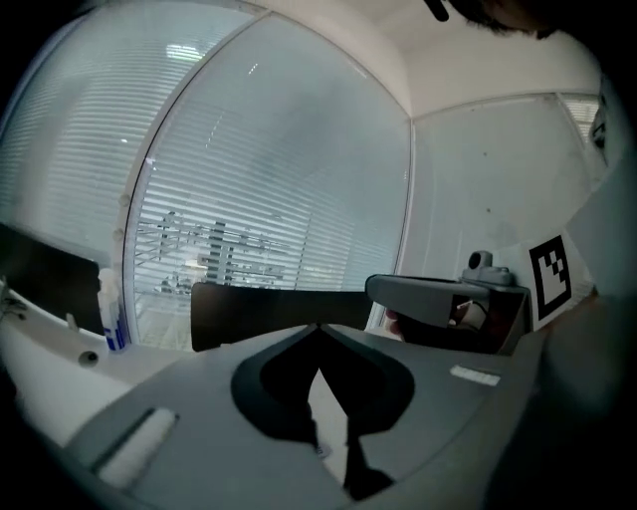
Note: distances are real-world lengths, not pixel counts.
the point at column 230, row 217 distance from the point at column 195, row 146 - 222 mm.
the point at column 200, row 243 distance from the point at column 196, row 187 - 148 mm.
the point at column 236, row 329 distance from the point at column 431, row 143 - 1431 mm.
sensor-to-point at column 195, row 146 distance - 279 mm.
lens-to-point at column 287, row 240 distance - 468 mm.
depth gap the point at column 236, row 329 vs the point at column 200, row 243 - 53 mm.
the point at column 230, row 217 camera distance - 371 mm.
